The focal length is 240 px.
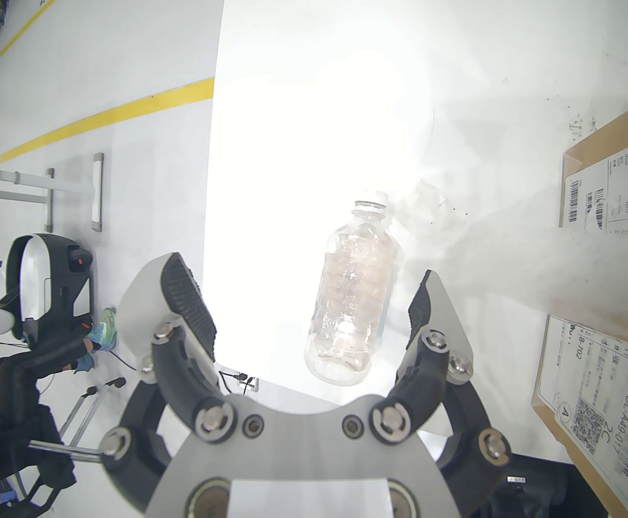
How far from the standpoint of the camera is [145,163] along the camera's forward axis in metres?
1.23

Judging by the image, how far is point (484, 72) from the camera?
8.11 inches

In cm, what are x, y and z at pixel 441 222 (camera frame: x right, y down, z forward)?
(13.5, -3.8, 22.9)

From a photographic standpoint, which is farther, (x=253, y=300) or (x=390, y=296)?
(x=253, y=300)

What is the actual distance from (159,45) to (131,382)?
6.330 ft

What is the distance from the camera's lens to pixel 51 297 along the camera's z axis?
3.980 ft

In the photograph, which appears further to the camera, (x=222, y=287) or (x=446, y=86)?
(x=222, y=287)

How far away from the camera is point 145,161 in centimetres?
122.8

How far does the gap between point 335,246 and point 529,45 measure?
10.41 inches

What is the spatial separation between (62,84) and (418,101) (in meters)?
2.63

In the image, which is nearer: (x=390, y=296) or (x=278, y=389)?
(x=390, y=296)

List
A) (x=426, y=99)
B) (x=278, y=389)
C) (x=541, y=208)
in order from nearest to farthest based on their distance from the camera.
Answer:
(x=541, y=208) → (x=426, y=99) → (x=278, y=389)

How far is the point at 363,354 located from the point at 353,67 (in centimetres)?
30.4

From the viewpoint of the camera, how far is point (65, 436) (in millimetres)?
1488

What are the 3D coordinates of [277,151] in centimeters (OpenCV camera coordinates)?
(-3.4, -13.6, 28.8)

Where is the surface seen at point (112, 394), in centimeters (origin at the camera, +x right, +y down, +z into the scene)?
(-123.4, 85.2, 141.3)

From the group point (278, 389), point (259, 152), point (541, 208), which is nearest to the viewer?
point (541, 208)

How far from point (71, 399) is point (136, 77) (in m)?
2.24

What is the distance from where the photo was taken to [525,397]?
0.21m

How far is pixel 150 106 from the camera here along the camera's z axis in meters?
1.21

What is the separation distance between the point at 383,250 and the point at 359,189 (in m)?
0.08

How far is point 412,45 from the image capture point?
0.745ft

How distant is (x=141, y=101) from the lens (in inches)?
48.61
